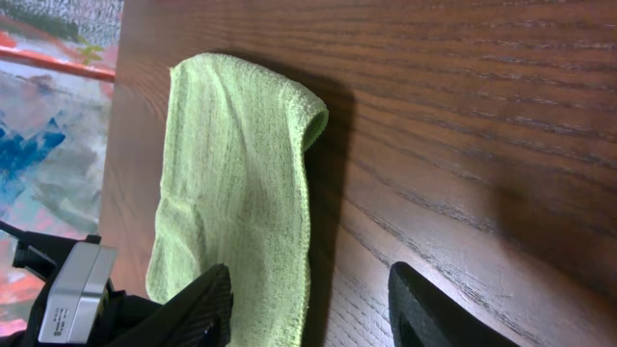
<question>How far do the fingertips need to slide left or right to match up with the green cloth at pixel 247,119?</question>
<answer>Estimate: 4.3 centimeters to the left.</answer>
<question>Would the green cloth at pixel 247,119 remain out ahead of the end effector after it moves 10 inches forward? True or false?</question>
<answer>false</answer>
